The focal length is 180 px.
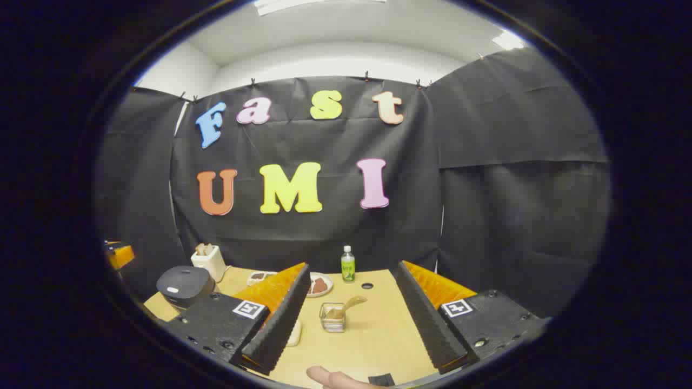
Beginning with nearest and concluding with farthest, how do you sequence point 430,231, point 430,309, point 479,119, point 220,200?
point 430,309, point 479,119, point 220,200, point 430,231

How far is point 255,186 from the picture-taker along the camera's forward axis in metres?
0.90

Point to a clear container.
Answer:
[333,317]

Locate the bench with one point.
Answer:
[372,335]

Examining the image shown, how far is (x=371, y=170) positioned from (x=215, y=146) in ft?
3.27

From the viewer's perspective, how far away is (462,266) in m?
0.81

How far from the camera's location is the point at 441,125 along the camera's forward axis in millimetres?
927

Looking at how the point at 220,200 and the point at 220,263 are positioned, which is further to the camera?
the point at 220,200

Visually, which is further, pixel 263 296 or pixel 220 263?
pixel 220 263

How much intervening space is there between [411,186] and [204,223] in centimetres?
132.3

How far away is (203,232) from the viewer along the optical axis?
81.4 centimetres

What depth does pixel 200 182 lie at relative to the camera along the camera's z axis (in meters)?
0.82

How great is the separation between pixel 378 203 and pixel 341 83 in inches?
37.32

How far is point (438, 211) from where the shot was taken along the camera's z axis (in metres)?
1.00

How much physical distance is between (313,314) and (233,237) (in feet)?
2.27

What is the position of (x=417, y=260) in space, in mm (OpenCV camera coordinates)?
(477, 467, 1034)

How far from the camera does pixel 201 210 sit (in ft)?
2.68

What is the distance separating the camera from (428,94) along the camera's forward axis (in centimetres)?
97.6

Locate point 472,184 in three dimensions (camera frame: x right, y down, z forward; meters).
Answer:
(0.683, -0.085, 0.767)
